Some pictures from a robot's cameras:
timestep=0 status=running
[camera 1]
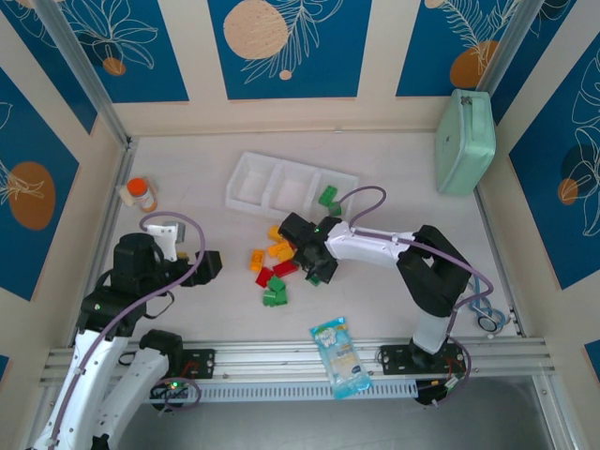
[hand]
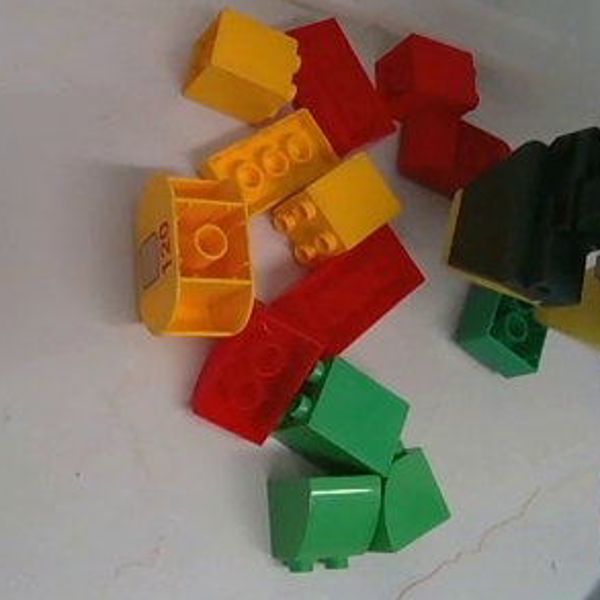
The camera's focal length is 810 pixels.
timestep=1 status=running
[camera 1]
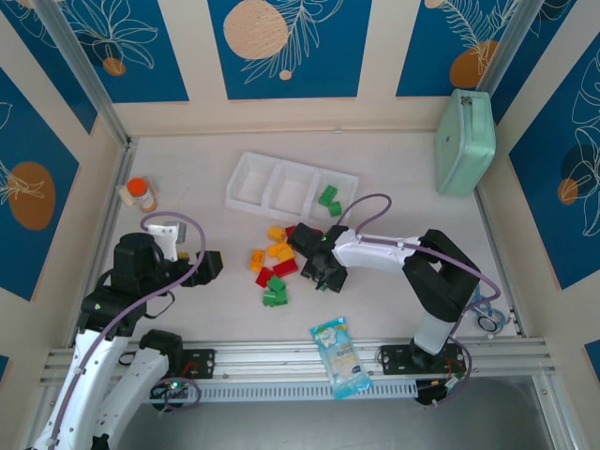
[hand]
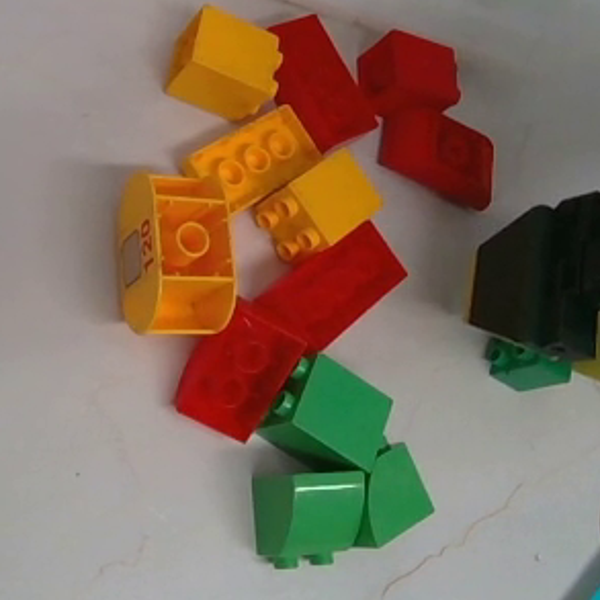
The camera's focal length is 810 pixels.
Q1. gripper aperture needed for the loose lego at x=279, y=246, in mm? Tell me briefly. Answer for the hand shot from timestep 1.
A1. Best guess: 32 millimeters.

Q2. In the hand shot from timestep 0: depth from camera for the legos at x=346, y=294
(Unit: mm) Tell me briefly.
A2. Maybe 338 millimeters.

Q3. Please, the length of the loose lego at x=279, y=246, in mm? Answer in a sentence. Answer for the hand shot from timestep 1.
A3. I'd guess 50 millimeters.

